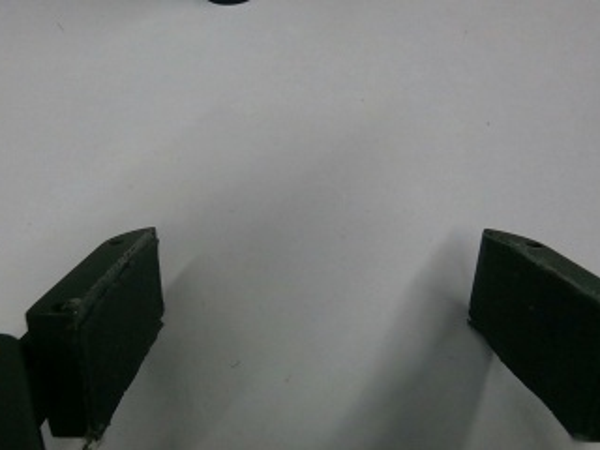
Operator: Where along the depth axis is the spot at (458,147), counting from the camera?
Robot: about 5.3 inches
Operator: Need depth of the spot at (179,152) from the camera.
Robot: about 5.1 inches
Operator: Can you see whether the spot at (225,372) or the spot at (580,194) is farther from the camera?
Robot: the spot at (580,194)
